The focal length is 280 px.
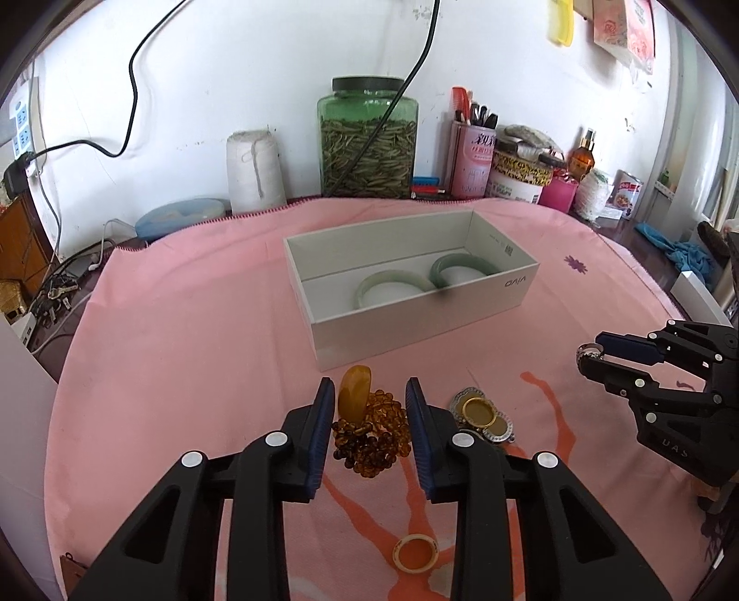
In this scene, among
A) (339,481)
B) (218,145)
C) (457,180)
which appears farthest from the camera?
(457,180)

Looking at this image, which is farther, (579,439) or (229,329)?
(229,329)

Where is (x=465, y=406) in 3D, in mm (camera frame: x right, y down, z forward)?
(56, 54, 155)

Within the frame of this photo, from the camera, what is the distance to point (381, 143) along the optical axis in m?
0.28

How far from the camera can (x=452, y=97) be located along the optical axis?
0.32 meters

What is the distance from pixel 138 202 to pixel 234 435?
0.39 m

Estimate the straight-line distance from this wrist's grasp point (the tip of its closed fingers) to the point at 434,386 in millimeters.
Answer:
61

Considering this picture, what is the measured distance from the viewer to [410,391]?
112 millimetres

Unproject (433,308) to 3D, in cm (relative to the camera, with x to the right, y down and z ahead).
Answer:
(4.0, -0.4, 17.8)

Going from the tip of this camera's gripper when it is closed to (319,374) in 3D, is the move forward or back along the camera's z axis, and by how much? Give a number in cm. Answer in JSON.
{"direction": "forward", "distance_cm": 4.7}

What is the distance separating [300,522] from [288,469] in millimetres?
78

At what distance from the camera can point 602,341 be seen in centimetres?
16.1

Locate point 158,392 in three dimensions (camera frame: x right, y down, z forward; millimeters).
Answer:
(-153, 56, 156)

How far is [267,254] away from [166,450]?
0.20 meters

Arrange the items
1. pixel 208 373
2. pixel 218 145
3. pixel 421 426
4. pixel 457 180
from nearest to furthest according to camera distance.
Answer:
pixel 421 426 < pixel 208 373 < pixel 218 145 < pixel 457 180

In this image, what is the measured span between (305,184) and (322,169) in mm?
62

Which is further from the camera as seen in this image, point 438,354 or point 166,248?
point 166,248

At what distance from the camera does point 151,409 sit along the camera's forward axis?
0.15 metres

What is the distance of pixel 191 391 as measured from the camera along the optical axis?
0.16 metres

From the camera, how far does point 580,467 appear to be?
0.13 meters

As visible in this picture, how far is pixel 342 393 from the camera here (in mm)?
123

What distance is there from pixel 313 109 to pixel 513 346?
0.36m

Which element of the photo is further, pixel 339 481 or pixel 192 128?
pixel 192 128

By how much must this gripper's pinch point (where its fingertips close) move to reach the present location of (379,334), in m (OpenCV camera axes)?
(0.006, -0.023, 0.044)

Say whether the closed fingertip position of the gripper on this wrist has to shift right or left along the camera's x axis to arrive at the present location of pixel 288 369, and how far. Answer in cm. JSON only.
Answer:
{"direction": "left", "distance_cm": 5.4}

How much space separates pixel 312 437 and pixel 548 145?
455mm

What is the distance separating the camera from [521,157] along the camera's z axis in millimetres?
339
